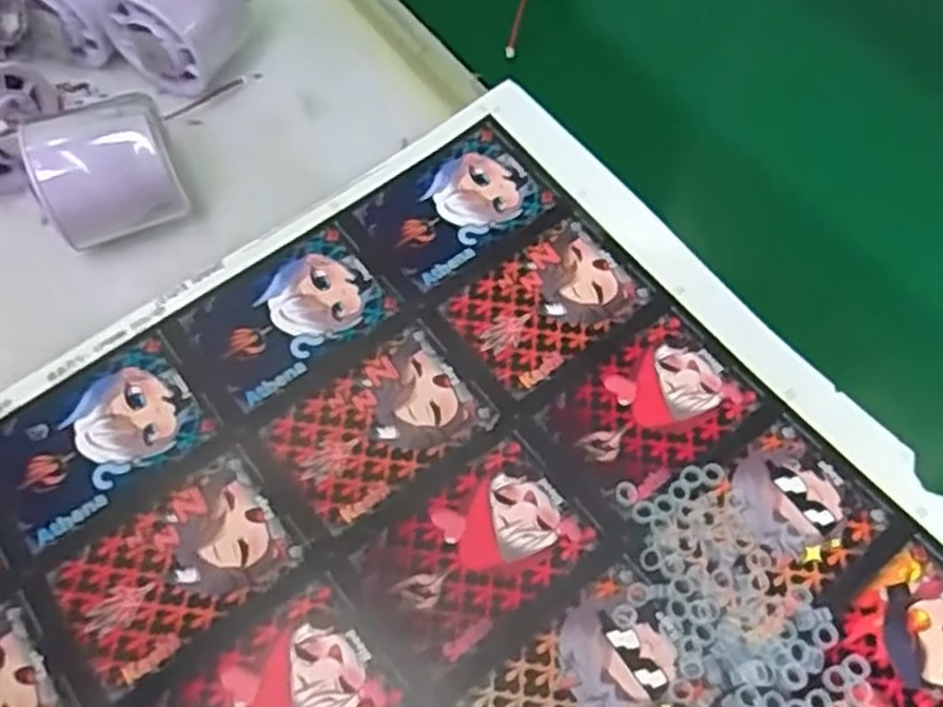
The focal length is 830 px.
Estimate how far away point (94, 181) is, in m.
0.353
